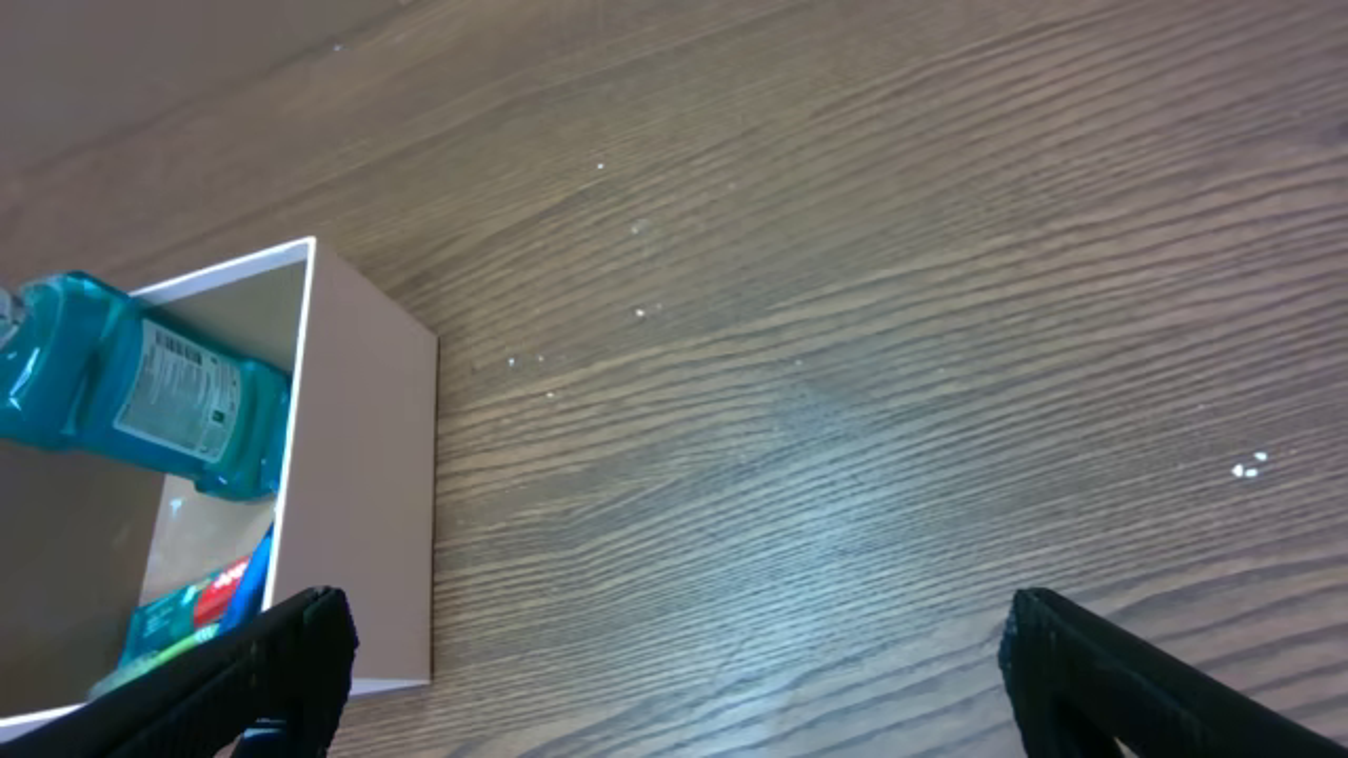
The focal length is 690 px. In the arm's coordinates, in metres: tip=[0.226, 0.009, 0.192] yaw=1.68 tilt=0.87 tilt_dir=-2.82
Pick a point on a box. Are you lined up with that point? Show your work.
Box: at (114, 533)
Spot straight below the gripper: (795, 660)
Gap right in the picture ≈ -0.361 m
Gap up in the picture ≈ 0.063 m
Picture right, in the arm's axes = (cos(yaw), sin(yaw)) = (cos(1.68), sin(1.68)) = (-0.109, 0.994)
Picture up, in the arm's axes = (-sin(yaw), cos(yaw)) = (-0.994, -0.109)
Move = gap right × picture right + gap up × picture up = -0.361 × (-0.109, 0.994) + 0.063 × (-0.994, -0.109) = (-0.023, -0.366) m
Target = tip + move = (0.226, 0.009) + (-0.023, -0.366) = (0.203, -0.357) m
Length of the move = √((-0.023)² + (-0.366)²) = 0.367 m
Lined up (within 0.02 m)? 0.367 ≥ 0.02, so no
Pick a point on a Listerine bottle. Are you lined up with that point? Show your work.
Listerine bottle: at (123, 388)
Spot straight below the gripper: (795, 660)
Gap right in the picture ≈ -0.279 m
Gap up in the picture ≈ 0.109 m
Picture right, in the arm's axes = (cos(yaw), sin(yaw)) = (cos(1.68), sin(1.68)) = (-0.109, 0.994)
Picture up, in the arm's axes = (-sin(yaw), cos(yaw)) = (-0.994, -0.109)
Move = gap right × picture right + gap up × picture up = -0.279 × (-0.109, 0.994) + 0.109 × (-0.994, -0.109) = (-0.078, -0.289) m
Target = tip + move = (0.226, 0.009) + (-0.078, -0.289) = (0.148, -0.280) m
Length of the move = √((-0.078)² + (-0.289)²) = 0.299 m
Lined up (within 0.02 m)? 0.299 ≥ 0.02, so no
